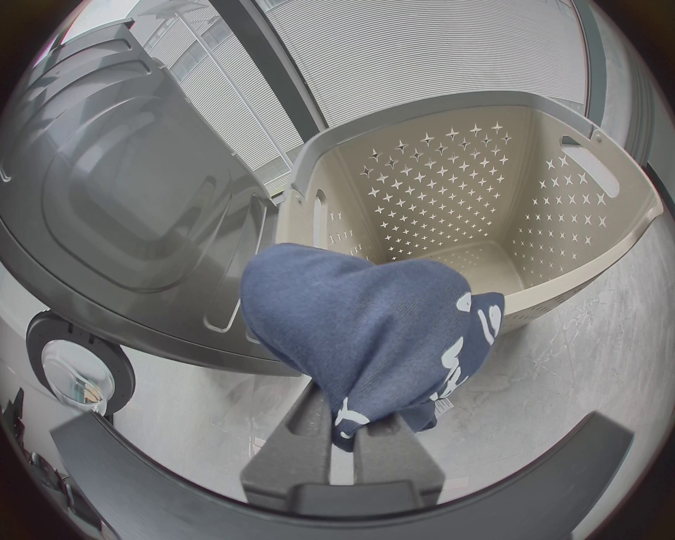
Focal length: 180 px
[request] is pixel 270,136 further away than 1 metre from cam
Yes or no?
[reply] No
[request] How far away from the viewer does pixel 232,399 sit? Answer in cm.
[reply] 45.1 centimetres
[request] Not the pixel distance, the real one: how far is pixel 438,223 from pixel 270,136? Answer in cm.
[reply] 69.6 centimetres
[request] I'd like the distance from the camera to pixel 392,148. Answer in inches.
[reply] 9.1 inches
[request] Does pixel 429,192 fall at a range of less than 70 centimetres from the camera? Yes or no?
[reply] Yes
